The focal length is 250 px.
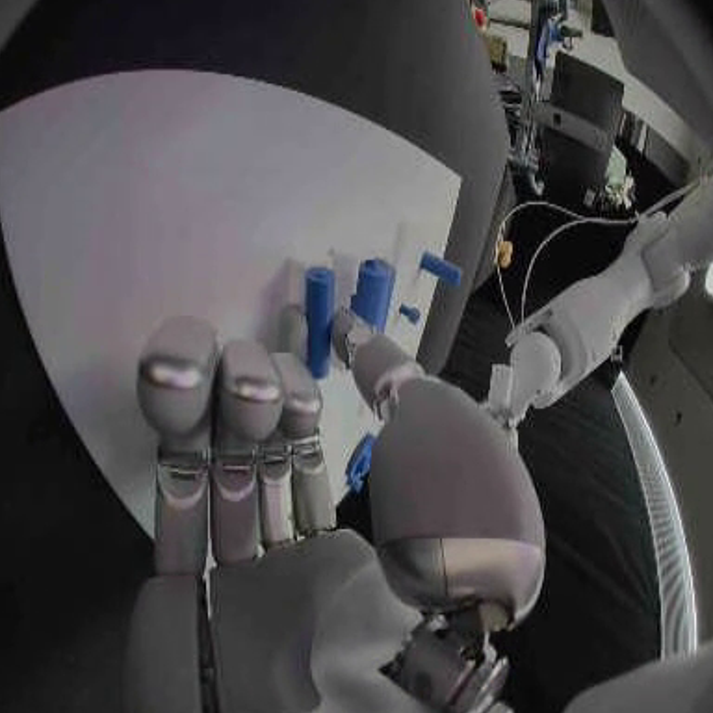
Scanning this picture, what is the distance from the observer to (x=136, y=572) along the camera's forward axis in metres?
0.097

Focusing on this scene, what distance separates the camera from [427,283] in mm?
322

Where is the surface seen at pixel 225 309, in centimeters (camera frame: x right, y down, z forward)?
(-5.9, -1.8, 10.4)

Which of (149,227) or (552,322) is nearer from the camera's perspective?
(149,227)

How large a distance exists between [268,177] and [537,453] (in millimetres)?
1716

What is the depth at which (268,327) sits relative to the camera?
130 mm

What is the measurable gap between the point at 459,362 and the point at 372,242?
1706 millimetres

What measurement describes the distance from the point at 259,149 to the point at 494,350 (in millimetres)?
2230

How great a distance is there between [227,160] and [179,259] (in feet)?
0.117

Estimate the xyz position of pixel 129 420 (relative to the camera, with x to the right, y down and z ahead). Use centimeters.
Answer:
(-9.6, 1.9, 7.8)

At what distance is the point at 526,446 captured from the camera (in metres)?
1.287

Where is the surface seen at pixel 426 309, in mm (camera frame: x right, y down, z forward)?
(101, -56, 359)

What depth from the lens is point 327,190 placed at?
126 millimetres

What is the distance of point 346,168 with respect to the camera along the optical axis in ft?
0.427

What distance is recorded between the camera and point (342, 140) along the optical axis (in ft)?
0.394

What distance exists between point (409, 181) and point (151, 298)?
0.190m

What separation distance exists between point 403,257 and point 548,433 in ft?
5.936

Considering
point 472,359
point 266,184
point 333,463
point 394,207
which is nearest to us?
point 266,184

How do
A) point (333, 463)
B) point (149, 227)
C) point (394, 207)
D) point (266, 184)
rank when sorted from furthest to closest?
point (333, 463), point (394, 207), point (266, 184), point (149, 227)

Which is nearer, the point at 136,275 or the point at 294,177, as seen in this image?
the point at 136,275

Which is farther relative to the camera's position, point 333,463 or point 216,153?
point 333,463

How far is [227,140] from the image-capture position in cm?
7.6

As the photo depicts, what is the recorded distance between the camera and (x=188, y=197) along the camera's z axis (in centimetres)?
7.3
